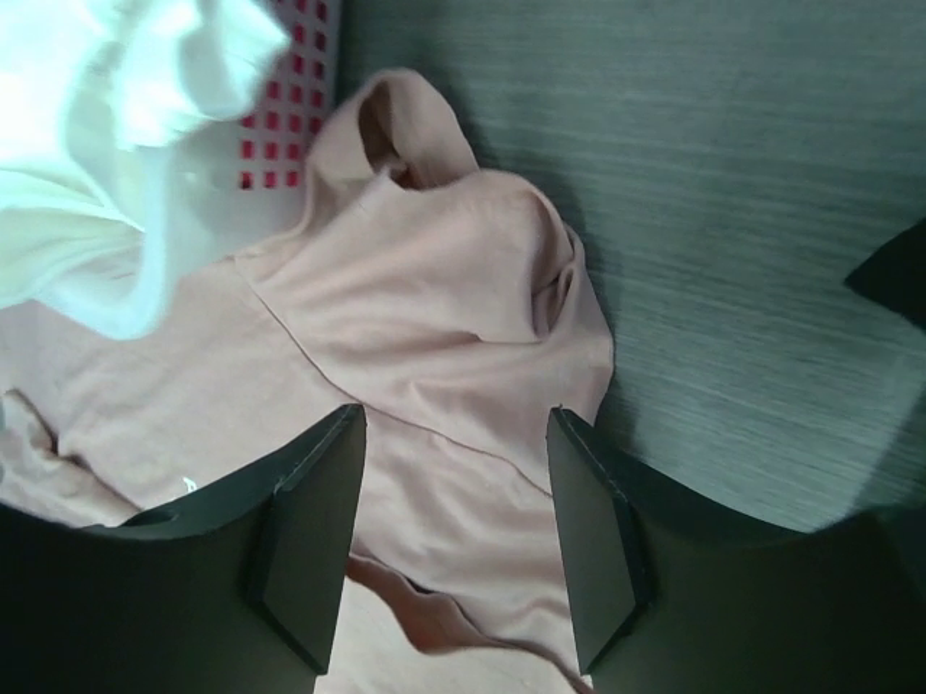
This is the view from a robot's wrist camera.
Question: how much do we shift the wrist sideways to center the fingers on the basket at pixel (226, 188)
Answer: 77 millimeters left.

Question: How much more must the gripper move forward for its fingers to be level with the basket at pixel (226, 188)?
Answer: 79 millimeters.

